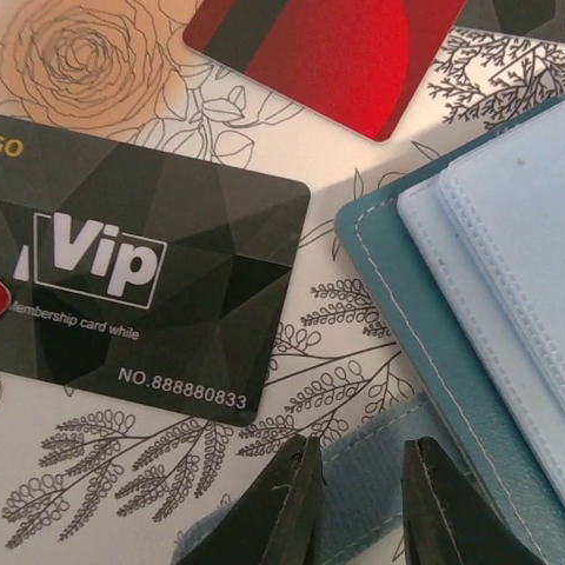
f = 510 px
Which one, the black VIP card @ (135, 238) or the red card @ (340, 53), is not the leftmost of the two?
The red card
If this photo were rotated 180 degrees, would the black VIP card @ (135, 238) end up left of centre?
No
